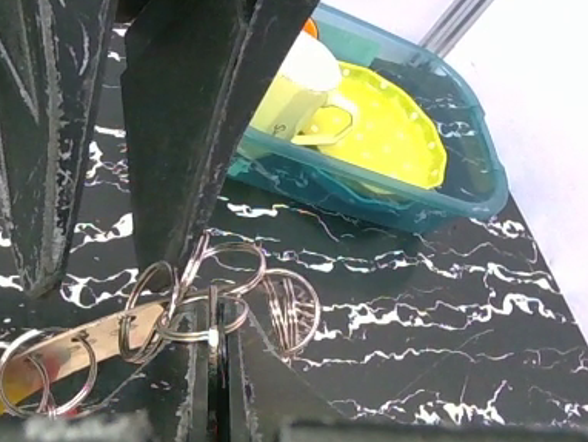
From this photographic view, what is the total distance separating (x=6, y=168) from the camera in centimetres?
12.5

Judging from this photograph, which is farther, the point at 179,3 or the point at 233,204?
the point at 233,204

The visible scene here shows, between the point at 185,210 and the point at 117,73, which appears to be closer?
the point at 185,210

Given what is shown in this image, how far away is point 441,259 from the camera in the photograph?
667 millimetres

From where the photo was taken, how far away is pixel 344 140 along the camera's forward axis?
651 millimetres

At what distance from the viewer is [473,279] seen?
2.215 feet

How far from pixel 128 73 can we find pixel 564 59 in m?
0.727

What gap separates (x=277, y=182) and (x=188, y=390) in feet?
1.590

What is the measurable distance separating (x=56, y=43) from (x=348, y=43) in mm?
637

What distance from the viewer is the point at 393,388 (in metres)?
0.530

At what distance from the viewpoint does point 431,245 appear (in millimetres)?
674

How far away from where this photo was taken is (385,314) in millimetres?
578

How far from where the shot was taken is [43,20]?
101 mm

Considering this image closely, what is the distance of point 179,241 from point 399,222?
513 mm

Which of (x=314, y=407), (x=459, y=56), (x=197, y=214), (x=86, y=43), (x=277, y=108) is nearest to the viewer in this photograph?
(x=314, y=407)

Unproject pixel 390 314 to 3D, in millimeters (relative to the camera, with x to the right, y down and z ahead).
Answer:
(89, 89, 581)

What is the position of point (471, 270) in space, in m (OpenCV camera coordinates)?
(0.192, 0.054, 0.683)

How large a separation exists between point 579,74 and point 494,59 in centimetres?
13.4

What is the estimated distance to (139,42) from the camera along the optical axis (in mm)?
163

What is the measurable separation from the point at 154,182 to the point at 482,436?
12.7 cm

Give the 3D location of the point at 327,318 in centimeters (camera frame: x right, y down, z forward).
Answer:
(2.8, 8.6, 53.9)

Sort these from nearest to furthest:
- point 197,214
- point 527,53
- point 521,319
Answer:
point 197,214
point 521,319
point 527,53
